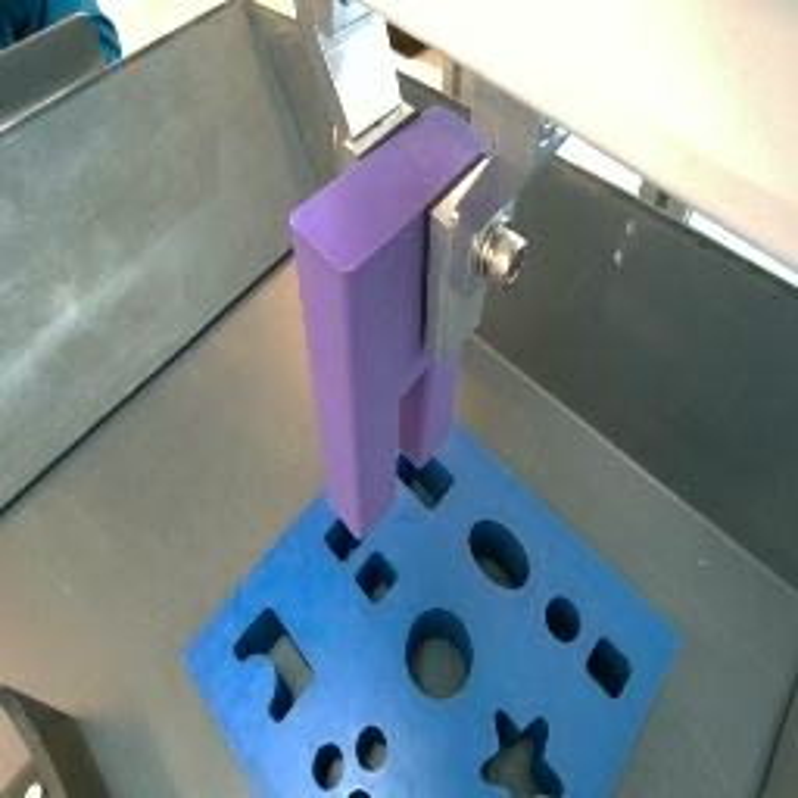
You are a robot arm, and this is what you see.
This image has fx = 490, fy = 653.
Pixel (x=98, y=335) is two inches above the table.
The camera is fifteen inches above the table.
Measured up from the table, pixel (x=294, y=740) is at two inches.
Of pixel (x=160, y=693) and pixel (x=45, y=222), pixel (x=45, y=222) is higher.
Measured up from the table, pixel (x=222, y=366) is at zero inches.
